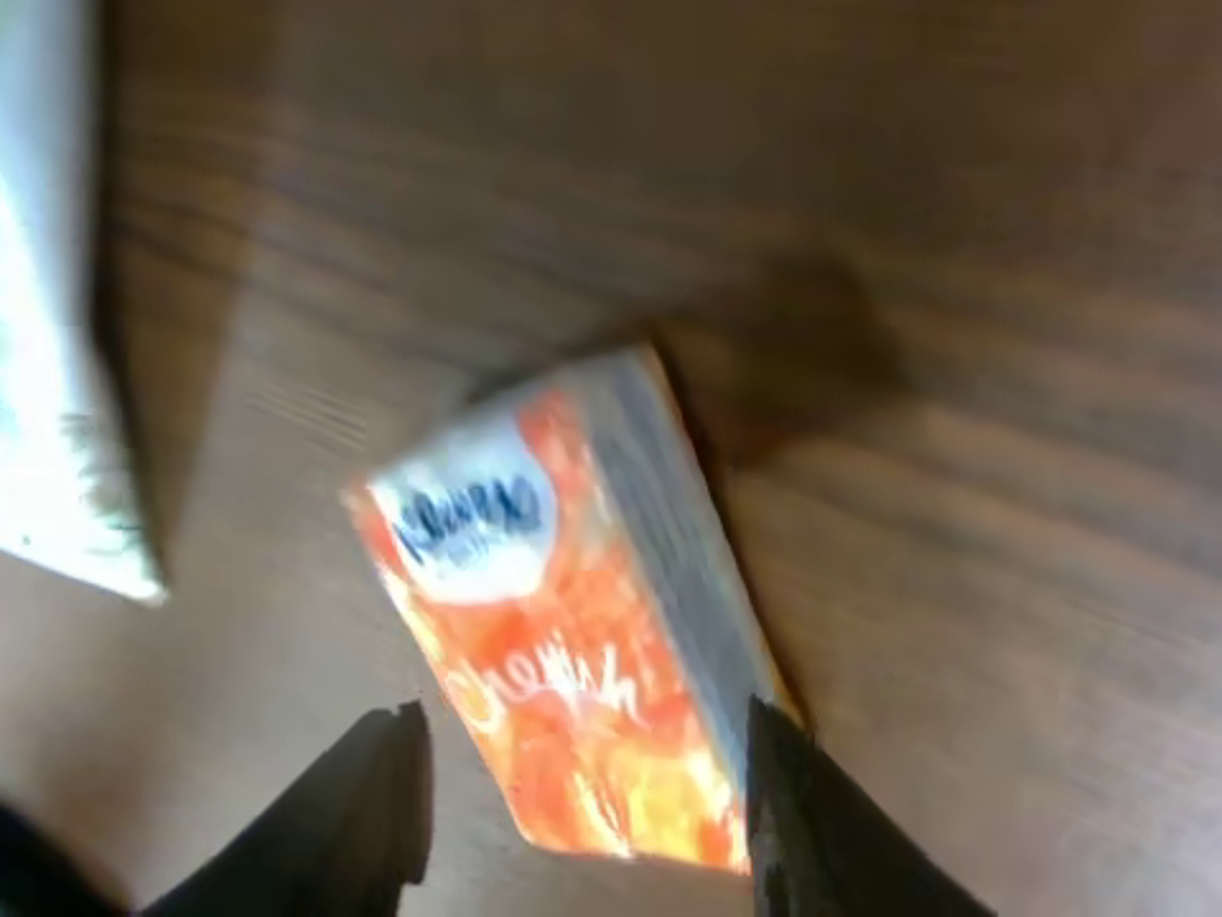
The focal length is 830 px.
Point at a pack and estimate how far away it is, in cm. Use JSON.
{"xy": [571, 640], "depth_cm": 12.5}
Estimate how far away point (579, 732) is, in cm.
13.1
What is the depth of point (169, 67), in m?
0.15
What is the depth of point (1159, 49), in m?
0.08
